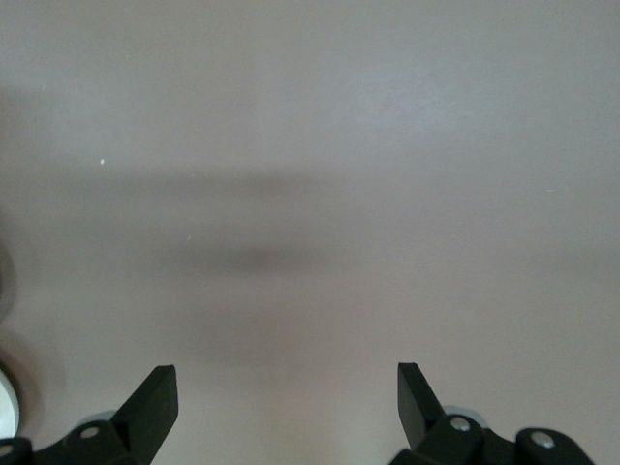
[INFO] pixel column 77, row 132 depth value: 47.1 centimetres
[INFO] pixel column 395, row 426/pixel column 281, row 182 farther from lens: Pixel column 395, row 426
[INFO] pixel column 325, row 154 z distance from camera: 46.0 centimetres
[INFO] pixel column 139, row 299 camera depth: 52.3 centimetres
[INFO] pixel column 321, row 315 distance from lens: 51.4 centimetres
